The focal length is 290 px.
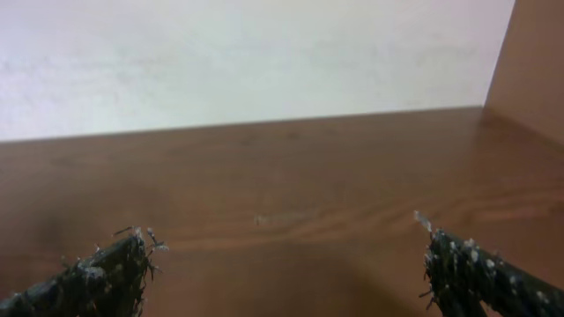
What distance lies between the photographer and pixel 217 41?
537 mm

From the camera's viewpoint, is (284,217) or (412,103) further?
(412,103)

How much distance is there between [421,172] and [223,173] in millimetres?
312

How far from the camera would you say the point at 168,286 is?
0.282m

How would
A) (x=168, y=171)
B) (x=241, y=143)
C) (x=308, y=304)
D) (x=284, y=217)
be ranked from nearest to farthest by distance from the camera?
1. (x=308, y=304)
2. (x=284, y=217)
3. (x=168, y=171)
4. (x=241, y=143)

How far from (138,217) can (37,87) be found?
0.386 metres

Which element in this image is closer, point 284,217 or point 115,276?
point 115,276

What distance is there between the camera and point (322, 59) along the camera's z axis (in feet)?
1.888

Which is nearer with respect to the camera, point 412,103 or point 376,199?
point 376,199

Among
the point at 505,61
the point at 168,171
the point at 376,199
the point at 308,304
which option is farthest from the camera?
the point at 505,61

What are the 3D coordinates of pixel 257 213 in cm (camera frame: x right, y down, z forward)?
(-2.8, 7.3, 37.2)

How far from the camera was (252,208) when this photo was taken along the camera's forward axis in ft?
1.254

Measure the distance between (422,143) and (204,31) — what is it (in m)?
0.453

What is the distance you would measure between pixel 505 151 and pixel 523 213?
18.0 cm

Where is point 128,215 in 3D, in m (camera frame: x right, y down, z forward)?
(-0.200, 0.077, 0.375)

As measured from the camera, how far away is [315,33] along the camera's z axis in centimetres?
55.0

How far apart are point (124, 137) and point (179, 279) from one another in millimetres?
399

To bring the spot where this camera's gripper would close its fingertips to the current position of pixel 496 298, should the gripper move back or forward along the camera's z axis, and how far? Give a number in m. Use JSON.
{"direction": "back", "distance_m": 0.033}

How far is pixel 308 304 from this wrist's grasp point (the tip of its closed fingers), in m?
0.198

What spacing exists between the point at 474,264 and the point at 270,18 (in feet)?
1.780

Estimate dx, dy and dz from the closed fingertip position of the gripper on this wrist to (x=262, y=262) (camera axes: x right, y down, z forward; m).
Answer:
(-0.018, 0.078, 0.210)

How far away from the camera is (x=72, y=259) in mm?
314

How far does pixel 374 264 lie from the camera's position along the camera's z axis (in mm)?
298

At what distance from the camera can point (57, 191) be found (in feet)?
1.395

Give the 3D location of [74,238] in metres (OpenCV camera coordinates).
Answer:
(-0.248, 0.098, 0.342)

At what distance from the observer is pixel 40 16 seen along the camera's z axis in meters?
0.485

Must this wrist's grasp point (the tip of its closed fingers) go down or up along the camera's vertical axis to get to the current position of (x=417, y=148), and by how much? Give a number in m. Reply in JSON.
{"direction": "up", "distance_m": 0.050}
